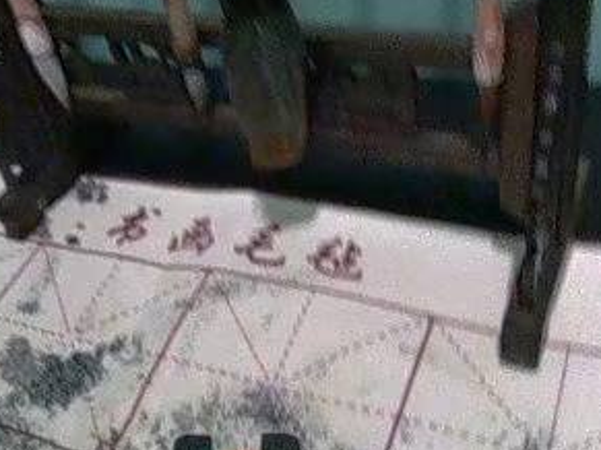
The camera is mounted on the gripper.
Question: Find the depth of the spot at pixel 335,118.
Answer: 332 millimetres

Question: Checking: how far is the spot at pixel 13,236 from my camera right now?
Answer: 408 millimetres

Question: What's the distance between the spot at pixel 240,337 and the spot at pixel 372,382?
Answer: 59 millimetres

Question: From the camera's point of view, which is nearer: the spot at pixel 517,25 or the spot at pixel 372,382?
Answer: the spot at pixel 517,25

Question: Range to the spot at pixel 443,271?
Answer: 349 millimetres

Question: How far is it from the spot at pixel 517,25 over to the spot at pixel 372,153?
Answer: 87 millimetres

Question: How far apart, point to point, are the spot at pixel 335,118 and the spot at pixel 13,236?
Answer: 186 millimetres

